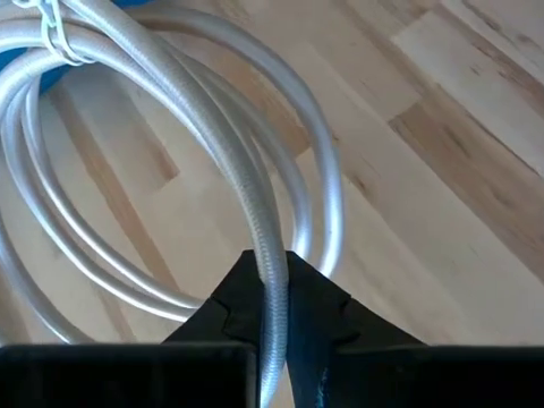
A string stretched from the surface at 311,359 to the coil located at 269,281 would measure 1.9 centimeters.
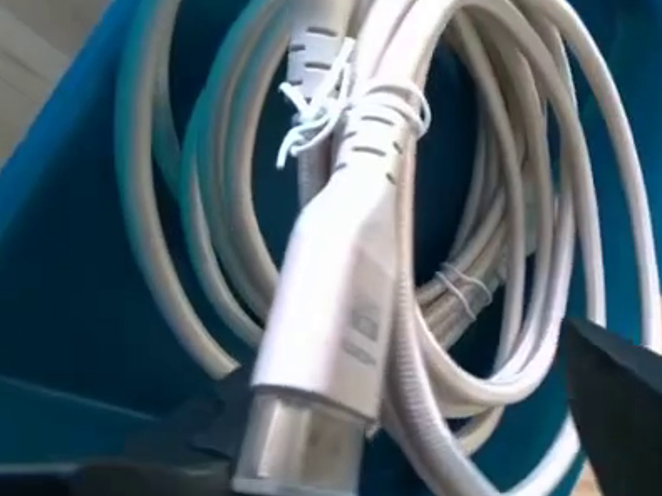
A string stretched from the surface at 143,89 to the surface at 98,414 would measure 9.3 centimeters.
